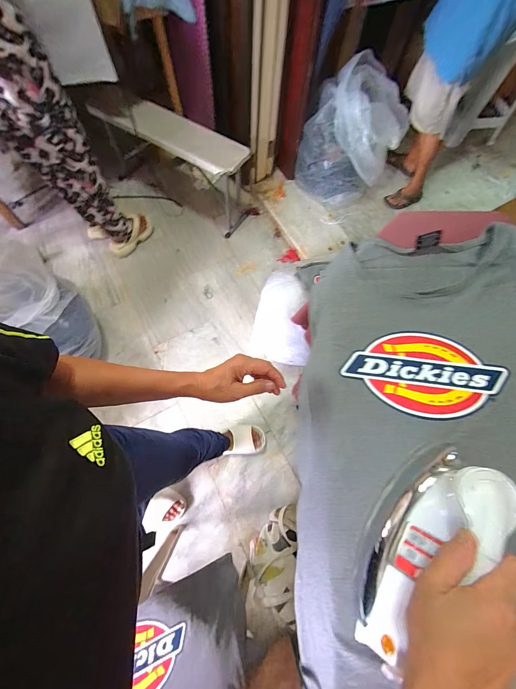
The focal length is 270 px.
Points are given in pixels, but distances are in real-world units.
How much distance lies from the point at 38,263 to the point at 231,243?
2.967ft

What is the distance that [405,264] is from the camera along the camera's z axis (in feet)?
1.623

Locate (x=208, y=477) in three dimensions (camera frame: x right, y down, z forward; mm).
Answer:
(-202, 544, 1122)

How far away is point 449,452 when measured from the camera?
0.347 metres

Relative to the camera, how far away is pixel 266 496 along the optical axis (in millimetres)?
1077

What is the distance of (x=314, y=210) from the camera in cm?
159.2

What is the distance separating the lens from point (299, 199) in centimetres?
158.4

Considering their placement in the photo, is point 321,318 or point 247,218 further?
point 247,218

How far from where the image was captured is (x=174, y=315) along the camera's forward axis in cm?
137.8

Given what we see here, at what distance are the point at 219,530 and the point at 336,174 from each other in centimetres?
179.3

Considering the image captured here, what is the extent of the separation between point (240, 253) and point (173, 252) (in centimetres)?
36.7

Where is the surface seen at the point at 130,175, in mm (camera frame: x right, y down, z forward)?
(-775, -1025, 1665)

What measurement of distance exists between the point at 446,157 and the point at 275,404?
2.276 meters

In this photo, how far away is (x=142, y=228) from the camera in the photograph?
143.8 cm

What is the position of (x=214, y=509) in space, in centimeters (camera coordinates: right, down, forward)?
(-17.1, 64.6, 107.5)

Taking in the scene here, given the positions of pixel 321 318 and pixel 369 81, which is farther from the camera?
pixel 369 81

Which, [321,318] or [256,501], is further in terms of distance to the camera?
[256,501]

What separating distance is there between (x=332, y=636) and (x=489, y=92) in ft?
8.760

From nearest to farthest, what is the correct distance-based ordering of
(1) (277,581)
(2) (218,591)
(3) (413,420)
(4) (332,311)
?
1. (3) (413,420)
2. (4) (332,311)
3. (2) (218,591)
4. (1) (277,581)

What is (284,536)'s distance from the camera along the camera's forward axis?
3.136ft

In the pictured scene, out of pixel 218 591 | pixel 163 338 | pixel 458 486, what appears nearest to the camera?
pixel 458 486

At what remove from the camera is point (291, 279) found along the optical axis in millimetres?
1033

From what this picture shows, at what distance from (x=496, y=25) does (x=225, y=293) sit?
150.8cm
